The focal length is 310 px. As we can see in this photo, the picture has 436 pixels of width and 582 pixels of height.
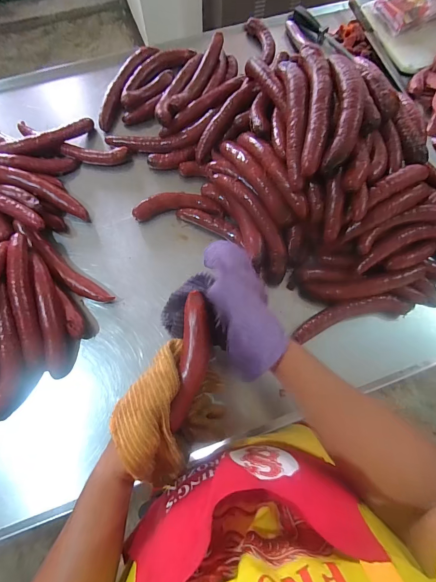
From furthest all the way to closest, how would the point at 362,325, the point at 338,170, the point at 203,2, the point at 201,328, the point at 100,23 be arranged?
the point at 100,23 → the point at 203,2 → the point at 362,325 → the point at 338,170 → the point at 201,328

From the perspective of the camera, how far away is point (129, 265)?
2.421 feet

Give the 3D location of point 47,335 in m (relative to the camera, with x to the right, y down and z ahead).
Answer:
(-0.338, 0.087, 0.625)

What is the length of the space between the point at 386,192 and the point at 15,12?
8.673 feet

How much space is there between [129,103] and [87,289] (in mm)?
506

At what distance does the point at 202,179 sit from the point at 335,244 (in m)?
0.368

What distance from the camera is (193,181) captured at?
797mm

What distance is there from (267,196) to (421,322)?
0.514 m

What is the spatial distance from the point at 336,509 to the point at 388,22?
1225 millimetres

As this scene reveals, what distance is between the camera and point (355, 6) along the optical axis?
0.938 m

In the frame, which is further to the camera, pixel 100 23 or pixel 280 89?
pixel 100 23

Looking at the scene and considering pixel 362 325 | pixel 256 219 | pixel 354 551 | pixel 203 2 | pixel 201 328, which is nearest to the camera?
pixel 354 551

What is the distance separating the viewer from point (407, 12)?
2.960 feet

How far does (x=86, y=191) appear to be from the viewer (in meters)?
0.796

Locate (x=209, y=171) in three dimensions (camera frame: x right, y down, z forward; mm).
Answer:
(-21, -285, 741)

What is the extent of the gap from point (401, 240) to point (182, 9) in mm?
1656

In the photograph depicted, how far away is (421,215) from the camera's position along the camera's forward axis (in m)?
0.640

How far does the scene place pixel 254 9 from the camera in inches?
60.56

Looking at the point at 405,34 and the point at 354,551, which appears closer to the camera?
the point at 354,551

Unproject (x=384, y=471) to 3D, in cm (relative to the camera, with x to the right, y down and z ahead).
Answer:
(19.4, 21.0, 37.0)

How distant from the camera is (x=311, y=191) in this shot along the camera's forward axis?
2.041ft

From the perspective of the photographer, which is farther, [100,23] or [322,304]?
[100,23]

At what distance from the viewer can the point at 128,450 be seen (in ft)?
1.214
